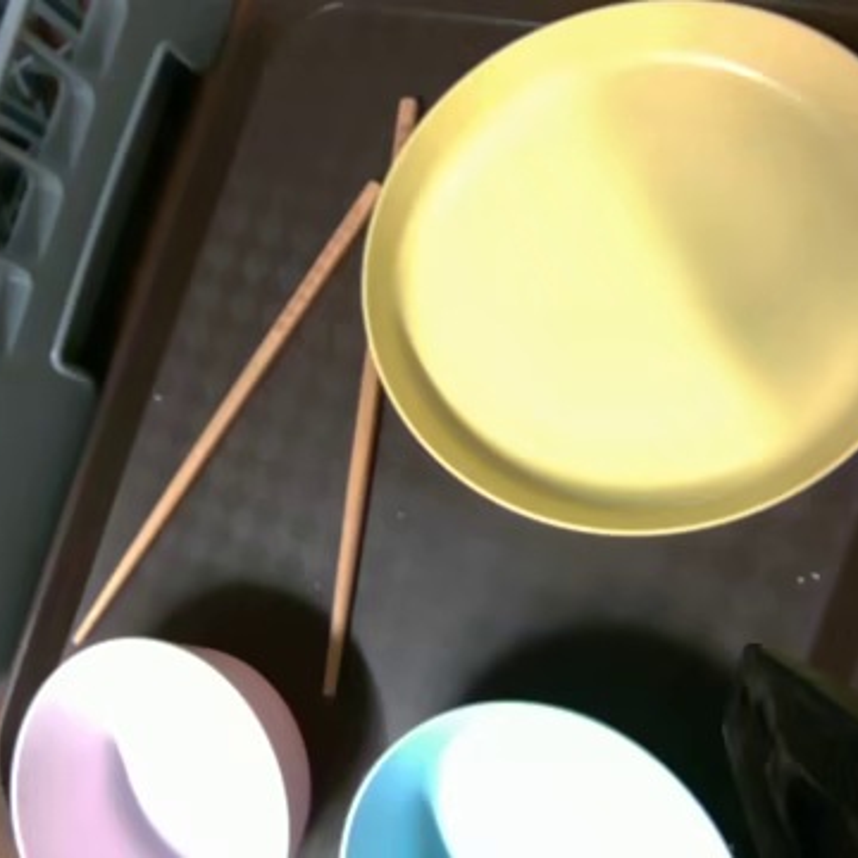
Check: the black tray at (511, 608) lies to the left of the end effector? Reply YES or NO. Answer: NO
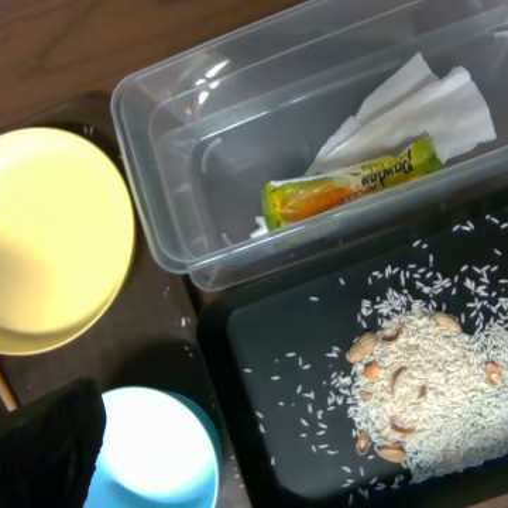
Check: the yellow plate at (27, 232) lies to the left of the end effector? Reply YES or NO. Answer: YES
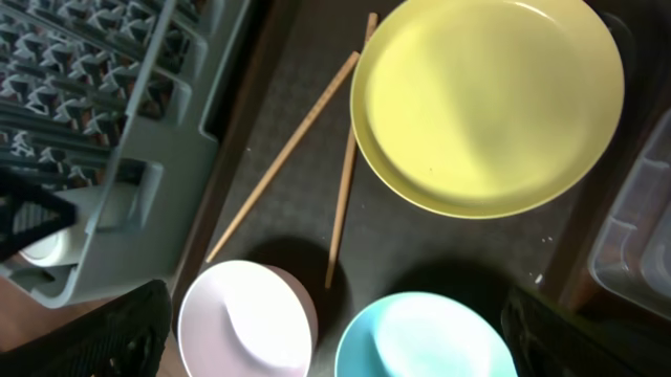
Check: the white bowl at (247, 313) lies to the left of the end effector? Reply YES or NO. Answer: YES
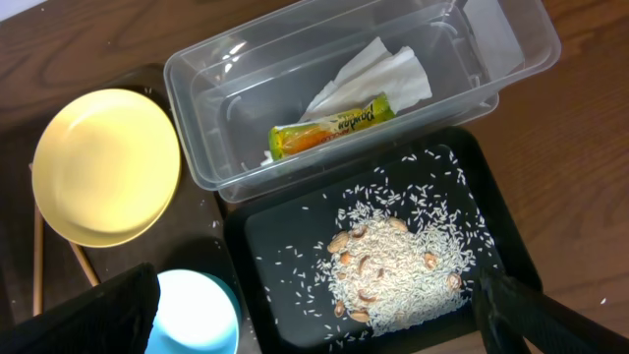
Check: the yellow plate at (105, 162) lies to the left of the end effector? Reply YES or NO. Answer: YES
